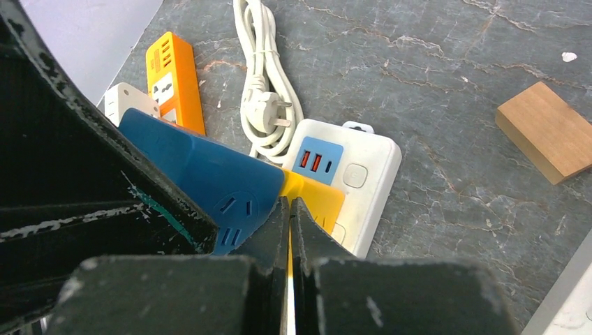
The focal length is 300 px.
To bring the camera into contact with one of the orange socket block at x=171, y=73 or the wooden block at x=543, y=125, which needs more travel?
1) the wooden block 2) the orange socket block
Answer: 2
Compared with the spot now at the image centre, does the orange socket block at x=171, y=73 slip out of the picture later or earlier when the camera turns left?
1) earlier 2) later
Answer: 2
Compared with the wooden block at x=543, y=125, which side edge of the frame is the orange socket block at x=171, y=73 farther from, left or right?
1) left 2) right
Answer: 2
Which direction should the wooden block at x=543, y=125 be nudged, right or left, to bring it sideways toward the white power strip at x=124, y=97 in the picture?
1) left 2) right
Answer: 1
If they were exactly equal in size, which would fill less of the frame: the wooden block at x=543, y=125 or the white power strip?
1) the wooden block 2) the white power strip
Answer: 2
